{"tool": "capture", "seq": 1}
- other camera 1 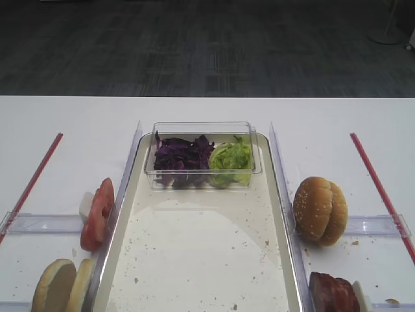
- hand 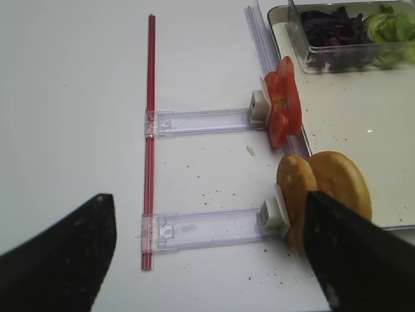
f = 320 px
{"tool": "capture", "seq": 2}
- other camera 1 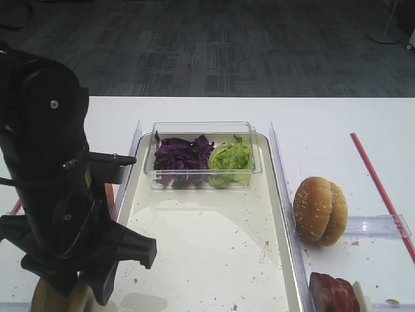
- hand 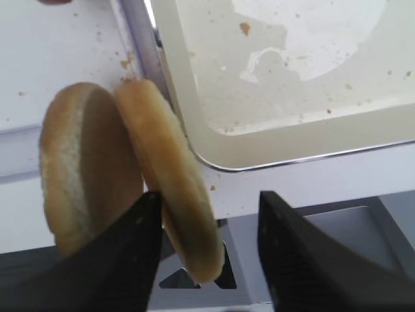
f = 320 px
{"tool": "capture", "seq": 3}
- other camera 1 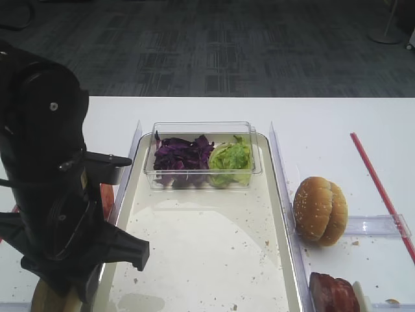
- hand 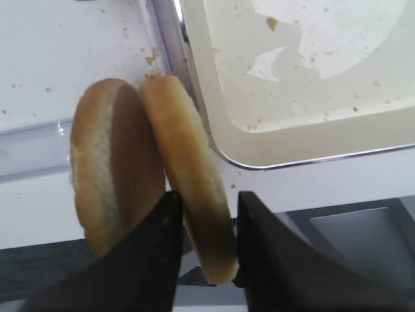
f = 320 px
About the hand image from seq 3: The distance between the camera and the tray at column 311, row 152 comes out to seventeen centimetres.
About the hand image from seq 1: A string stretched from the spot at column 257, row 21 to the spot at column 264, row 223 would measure thirty-five centimetres.
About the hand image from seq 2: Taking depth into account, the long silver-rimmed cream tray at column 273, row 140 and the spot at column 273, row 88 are three centimetres apart.
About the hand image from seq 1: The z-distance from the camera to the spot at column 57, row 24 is fifty-one centimetres.
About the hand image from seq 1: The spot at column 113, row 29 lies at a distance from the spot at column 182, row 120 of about twenty-two centimetres.
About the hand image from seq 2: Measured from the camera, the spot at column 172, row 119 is eleven centimetres away.
